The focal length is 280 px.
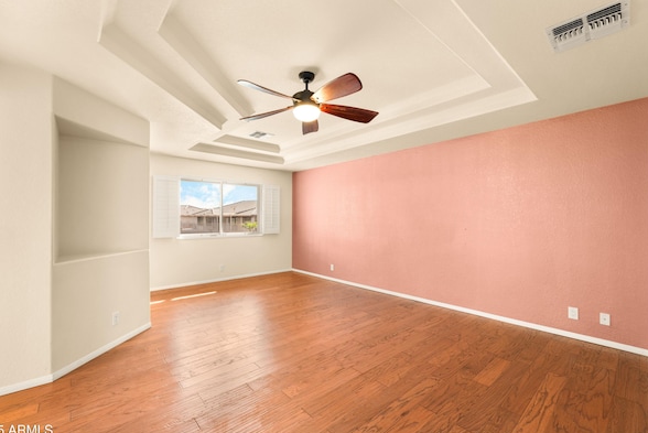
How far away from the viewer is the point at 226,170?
19.0 ft

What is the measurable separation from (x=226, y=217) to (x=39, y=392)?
407 cm

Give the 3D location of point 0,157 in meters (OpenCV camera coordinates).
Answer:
(-2.37, -0.44, 2.07)

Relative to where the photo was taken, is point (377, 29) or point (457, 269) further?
point (457, 269)

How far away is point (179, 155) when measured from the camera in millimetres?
5100

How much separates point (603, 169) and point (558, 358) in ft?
6.37

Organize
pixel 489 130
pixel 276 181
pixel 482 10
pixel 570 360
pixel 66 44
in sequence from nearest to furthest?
pixel 482 10
pixel 66 44
pixel 570 360
pixel 489 130
pixel 276 181

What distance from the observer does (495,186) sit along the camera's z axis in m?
3.61

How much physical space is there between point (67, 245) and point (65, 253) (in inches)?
3.5

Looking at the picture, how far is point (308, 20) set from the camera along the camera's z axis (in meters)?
1.94

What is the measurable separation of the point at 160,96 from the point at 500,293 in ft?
14.5

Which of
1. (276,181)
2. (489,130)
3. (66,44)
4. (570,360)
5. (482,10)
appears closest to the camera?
(482,10)

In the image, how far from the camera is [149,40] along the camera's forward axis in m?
1.94

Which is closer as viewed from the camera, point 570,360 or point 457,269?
point 570,360

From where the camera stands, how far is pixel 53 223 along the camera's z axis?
7.45 feet

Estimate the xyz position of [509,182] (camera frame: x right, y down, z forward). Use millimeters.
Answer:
(2323, -426, 3479)

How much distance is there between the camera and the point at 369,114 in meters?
2.57

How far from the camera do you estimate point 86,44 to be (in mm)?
1847

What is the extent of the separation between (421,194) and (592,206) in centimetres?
197

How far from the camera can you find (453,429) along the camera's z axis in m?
1.74

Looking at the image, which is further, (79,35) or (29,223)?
(29,223)

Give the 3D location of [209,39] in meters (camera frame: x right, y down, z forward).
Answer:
(-0.87, -1.35, 2.14)

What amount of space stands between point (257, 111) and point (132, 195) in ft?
5.77
